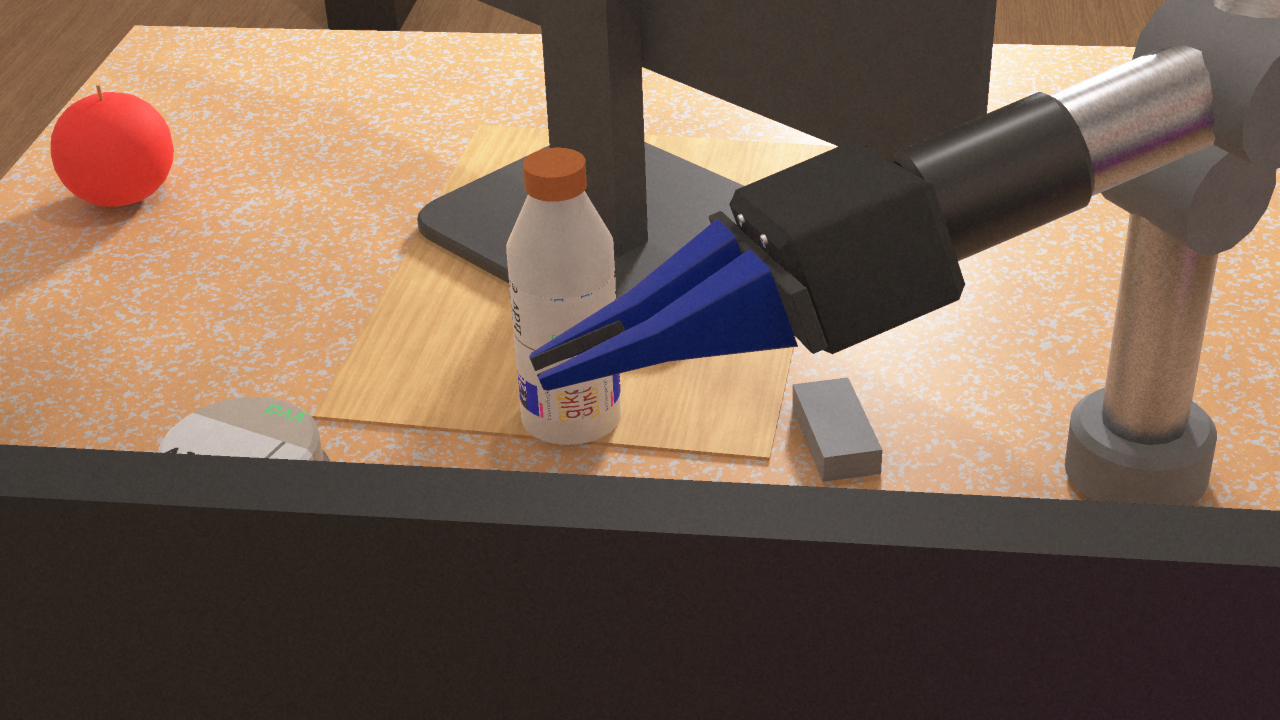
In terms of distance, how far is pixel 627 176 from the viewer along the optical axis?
1.016 meters

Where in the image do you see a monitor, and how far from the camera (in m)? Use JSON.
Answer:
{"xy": [742, 60], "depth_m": 0.929}

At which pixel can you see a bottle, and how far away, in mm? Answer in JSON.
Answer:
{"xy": [560, 294], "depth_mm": 855}

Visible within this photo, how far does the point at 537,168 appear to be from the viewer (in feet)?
2.754

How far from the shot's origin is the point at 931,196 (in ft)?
1.992

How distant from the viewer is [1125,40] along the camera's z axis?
3.316 m

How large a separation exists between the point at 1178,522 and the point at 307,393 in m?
0.628

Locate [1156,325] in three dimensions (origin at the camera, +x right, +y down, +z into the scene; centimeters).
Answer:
(23.4, -1.6, 80.1)

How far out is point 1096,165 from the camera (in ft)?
2.089

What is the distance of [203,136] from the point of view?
1212 millimetres

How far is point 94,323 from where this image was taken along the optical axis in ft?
3.350

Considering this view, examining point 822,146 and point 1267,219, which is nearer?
point 1267,219

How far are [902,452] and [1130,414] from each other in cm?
11.9

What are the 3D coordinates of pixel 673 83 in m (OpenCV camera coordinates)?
(0.024, -0.197, 1.256)

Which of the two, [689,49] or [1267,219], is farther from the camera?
[1267,219]

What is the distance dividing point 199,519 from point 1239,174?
0.500 meters

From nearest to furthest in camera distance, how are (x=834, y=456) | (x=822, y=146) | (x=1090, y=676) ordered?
(x=1090, y=676) < (x=834, y=456) < (x=822, y=146)

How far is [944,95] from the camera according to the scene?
0.839m

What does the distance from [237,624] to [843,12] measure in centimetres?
52.0
